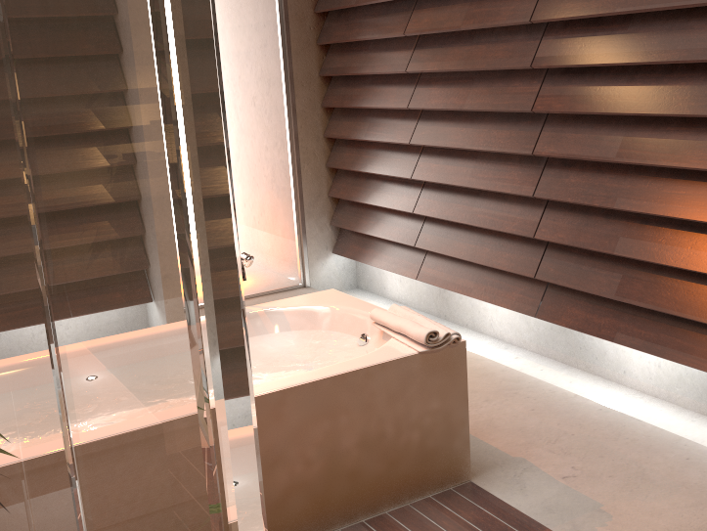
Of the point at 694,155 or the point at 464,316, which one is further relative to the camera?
the point at 464,316

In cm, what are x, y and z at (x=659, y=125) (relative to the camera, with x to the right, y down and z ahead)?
(117, -54, 330)

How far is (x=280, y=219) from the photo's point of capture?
5.49 m

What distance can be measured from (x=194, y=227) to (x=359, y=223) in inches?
197

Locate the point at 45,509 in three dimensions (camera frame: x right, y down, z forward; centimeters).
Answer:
(-11, 9, 32)

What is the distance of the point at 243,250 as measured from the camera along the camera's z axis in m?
5.40

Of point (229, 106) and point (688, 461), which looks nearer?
point (688, 461)

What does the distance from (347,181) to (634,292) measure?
237 cm

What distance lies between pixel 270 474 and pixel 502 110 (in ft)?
7.11

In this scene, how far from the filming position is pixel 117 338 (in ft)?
1.05

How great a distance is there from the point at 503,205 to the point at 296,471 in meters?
2.04

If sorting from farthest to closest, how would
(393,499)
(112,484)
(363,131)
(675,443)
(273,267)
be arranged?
(273,267), (363,131), (675,443), (393,499), (112,484)

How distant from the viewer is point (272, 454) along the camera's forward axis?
252cm

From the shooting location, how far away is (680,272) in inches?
131

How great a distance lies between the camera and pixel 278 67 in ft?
17.4

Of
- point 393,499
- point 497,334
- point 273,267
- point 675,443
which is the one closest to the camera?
point 393,499

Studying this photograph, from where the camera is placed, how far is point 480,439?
10.6 feet

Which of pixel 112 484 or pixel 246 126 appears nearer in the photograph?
pixel 112 484

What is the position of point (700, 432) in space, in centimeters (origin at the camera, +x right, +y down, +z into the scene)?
(134, 65, 332)

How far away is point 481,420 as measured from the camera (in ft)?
11.2

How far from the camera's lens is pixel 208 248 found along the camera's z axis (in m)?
0.33

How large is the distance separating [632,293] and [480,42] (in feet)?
4.70

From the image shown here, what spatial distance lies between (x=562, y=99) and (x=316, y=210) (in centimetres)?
225
